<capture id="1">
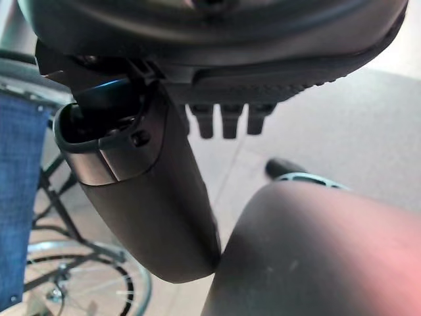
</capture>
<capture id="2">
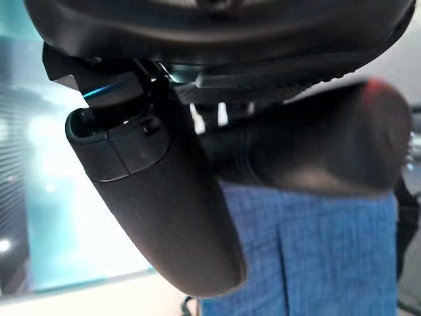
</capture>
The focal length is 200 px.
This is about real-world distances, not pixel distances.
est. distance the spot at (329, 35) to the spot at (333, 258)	0.315 m
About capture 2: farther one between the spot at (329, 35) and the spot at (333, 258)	the spot at (333, 258)
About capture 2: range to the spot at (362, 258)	0.301 m
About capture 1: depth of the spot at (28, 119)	0.386 m
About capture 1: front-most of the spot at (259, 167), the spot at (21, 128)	the spot at (21, 128)
